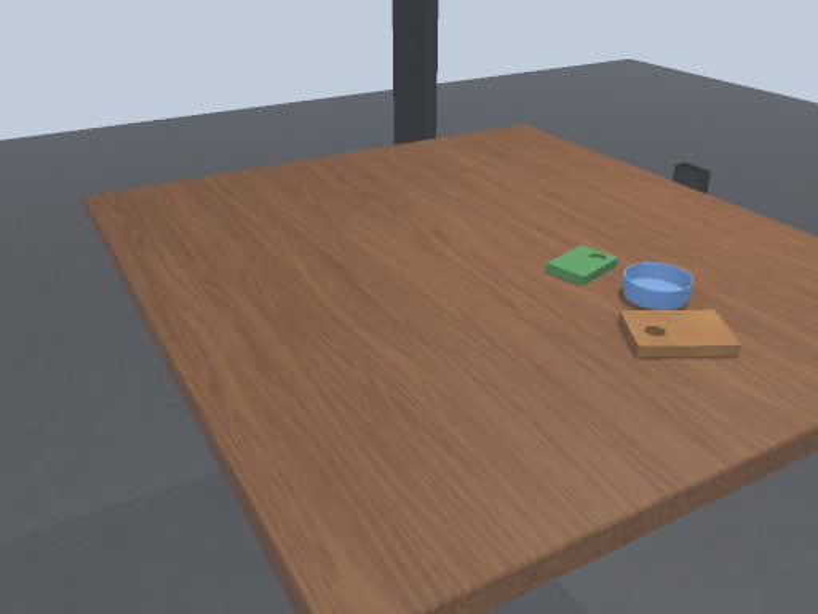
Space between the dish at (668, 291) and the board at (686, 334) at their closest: 0.8 inches
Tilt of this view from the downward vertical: 62 degrees
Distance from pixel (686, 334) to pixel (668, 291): 2.7 inches
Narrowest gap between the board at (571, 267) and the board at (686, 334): 3.1 inches
